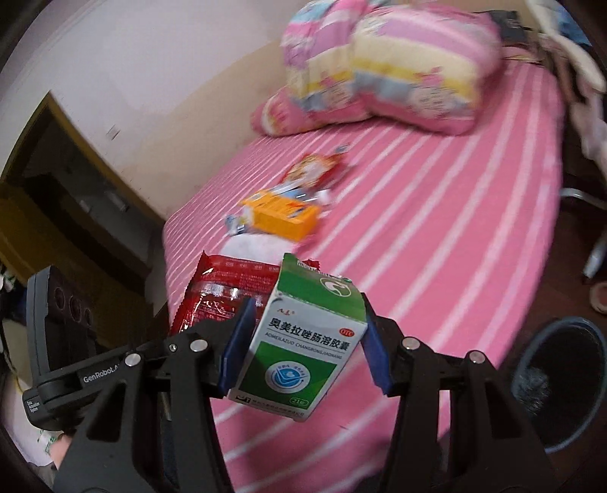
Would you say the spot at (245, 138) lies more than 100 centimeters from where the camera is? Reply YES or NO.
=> YES
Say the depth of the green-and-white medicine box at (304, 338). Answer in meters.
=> 0.089
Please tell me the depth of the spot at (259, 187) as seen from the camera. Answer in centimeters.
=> 73.7
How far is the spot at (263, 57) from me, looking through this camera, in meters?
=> 1.395
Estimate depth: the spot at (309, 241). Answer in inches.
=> 17.8
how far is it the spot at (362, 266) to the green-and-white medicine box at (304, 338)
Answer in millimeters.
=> 276
